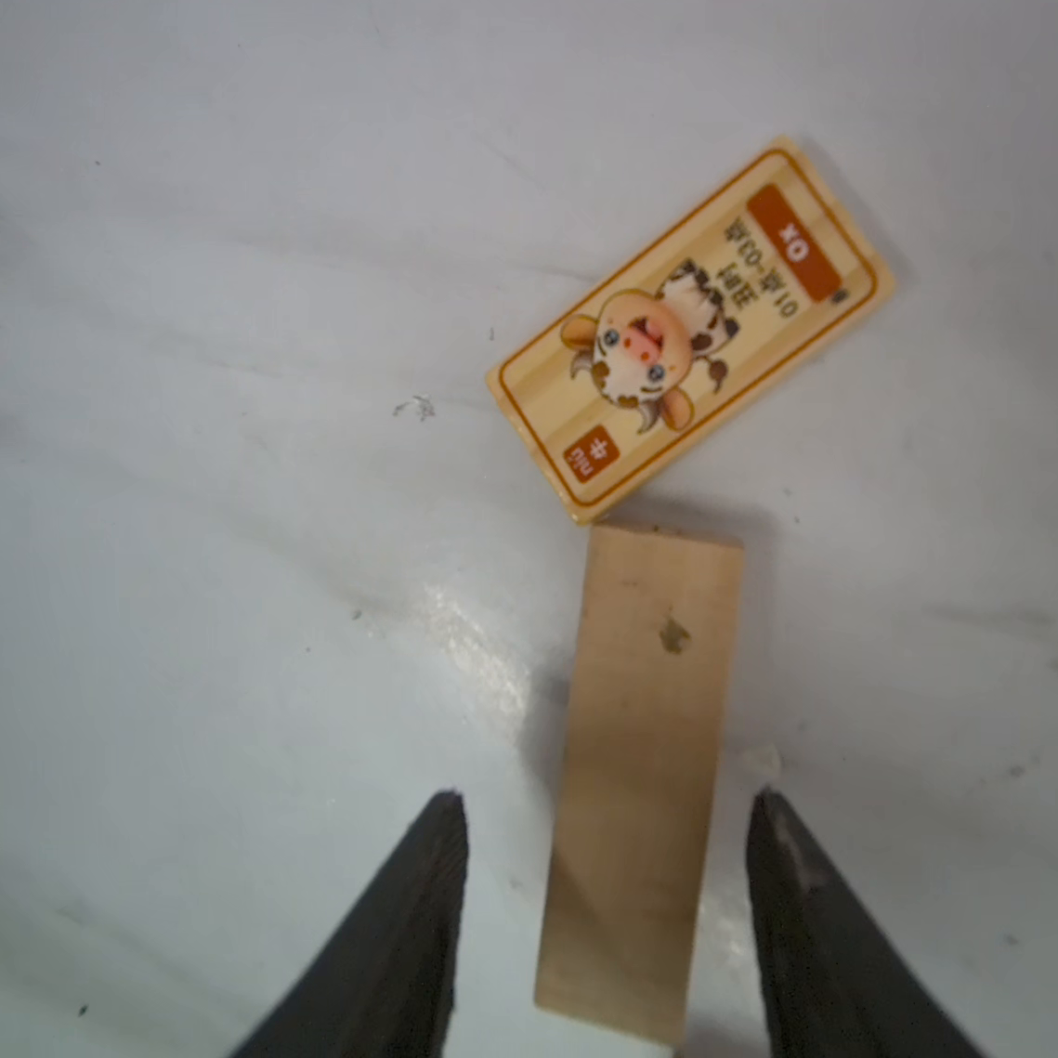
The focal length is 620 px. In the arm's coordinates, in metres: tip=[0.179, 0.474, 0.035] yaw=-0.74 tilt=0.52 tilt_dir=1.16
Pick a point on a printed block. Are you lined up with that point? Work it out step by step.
Printed block: at (687, 330)
Spot straight below the gripper: (604, 808)
Error right in the image ≈ 0.014 m
Error up in the image ≈ 0.071 m
Image right, in the arm's axes = (cos(yaw), sin(yaw)) = (cos(-0.74), sin(-0.74)) = (0.738, -0.674)
Image up, in the arm's axes = (-sin(yaw), cos(yaw)) = (0.674, 0.738)
Move = error right × image right + error up × image up = 0.014 × (0.738, -0.674) + 0.071 × (0.674, 0.738) = (0.058, 0.043) m
New position = tip + move = (0.179, 0.474) + (0.058, 0.043) = (0.237, 0.517) m
Length of the move = √(0.058² + 0.043²) = 0.072 m
Lined up (within 0.02 m)? 0.072 ≥ 0.02, so no
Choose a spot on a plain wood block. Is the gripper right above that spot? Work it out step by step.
Plain wood block: at (641, 676)
Spot straight below the gripper: (604, 808)
Error right in the image ≈ 0.006 m
Error up in the image ≈ 0.020 m
Image right, in the arm's axes = (cos(yaw), sin(yaw)) = (cos(-0.74), sin(-0.74)) = (0.738, -0.674)
Image up, in the arm's axes = (-sin(yaw), cos(yaw)) = (0.674, 0.738)
Move = error right × image right + error up × image up = 0.006 × (0.738, -0.674) + 0.020 × (0.674, 0.738) = (0.018, 0.011) m
New position = tip + move = (0.179, 0.474) + (0.018, 0.011) = (0.197, 0.485) m
Length of the move = √(0.018² + 0.011²) = 0.021 m
Lined up (within 0.02 m)? 0.021 ≥ 0.02, so no
